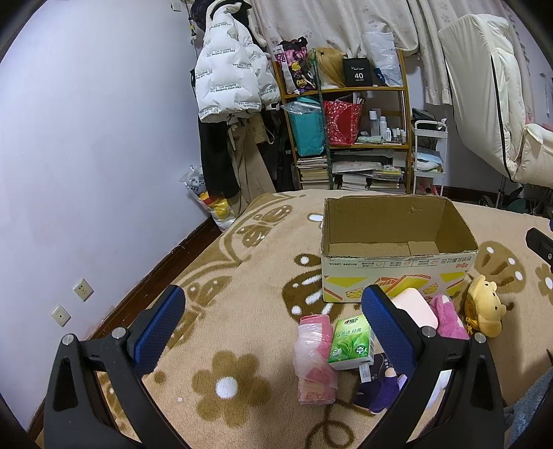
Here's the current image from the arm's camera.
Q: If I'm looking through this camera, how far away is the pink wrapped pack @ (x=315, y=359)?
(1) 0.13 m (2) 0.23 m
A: 2
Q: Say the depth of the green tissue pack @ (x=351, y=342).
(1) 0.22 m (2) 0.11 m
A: 1
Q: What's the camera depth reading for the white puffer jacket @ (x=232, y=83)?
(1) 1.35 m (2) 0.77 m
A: 2
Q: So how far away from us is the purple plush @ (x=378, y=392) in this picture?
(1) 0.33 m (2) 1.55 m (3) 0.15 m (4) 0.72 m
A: 3
